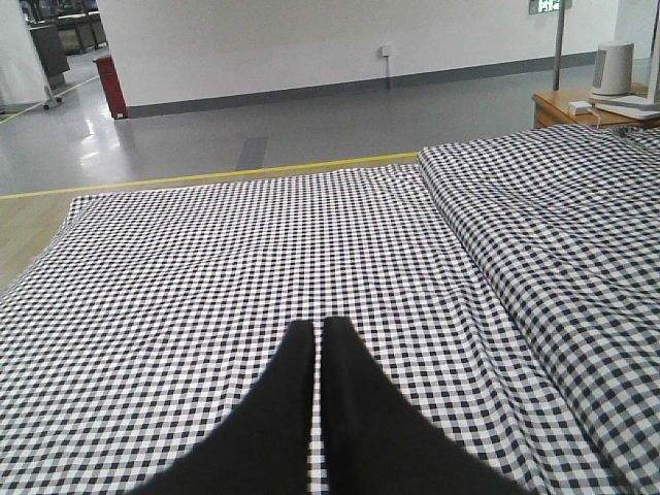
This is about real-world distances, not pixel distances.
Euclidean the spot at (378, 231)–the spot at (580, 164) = 46 centimeters
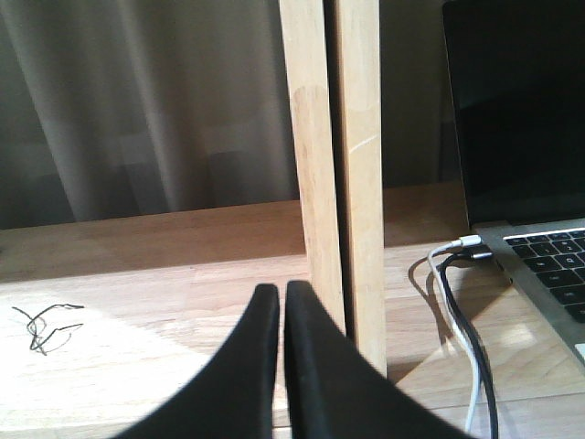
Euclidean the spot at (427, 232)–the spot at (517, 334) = 15 centimeters
